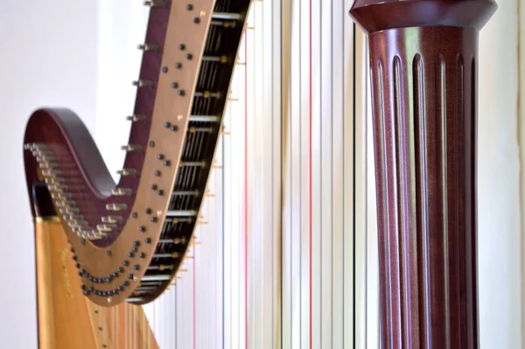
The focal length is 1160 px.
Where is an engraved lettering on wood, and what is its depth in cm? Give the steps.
Pixel: (65, 271)
Opposite edges: (62, 249), (69, 297)
Size in the image = sqrt((69 - 62)^2 + (297 - 249)^2) = 49 px
Physical size: about 9.0 cm
Depth = focal length * physical size / size in the image = 1160 * 9.0 / 49 = 213.1 cm
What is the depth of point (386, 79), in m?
1.03
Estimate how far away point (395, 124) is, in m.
1.03
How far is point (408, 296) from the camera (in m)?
1.04
